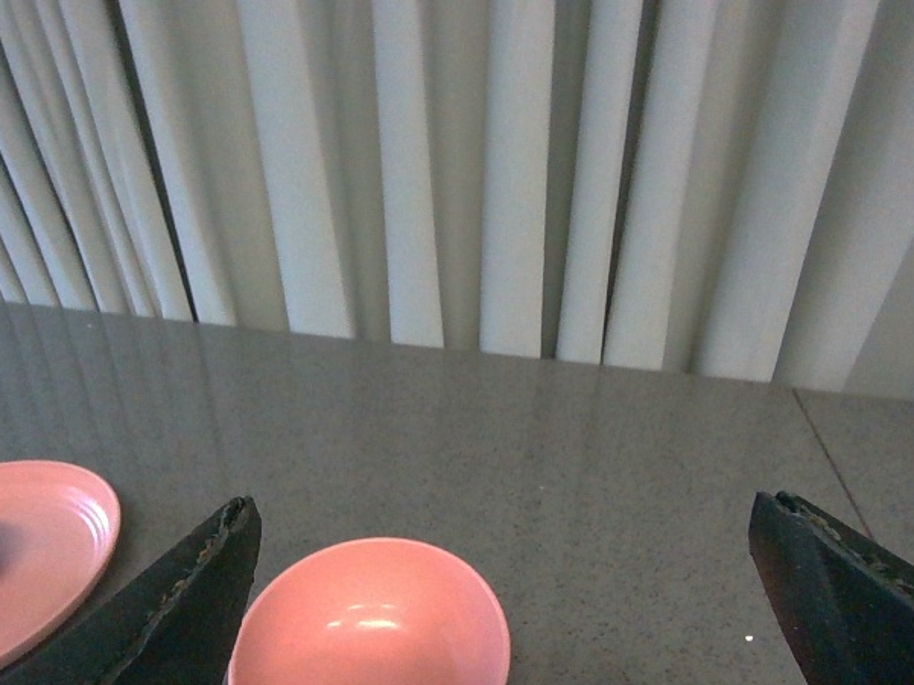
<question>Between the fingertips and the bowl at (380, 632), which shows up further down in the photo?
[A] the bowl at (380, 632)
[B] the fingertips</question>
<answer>A</answer>
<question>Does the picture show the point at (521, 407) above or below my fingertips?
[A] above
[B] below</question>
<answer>A</answer>
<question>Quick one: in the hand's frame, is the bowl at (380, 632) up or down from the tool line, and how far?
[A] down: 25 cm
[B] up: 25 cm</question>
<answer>A</answer>
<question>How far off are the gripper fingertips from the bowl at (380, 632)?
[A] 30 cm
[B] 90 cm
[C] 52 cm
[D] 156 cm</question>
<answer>A</answer>
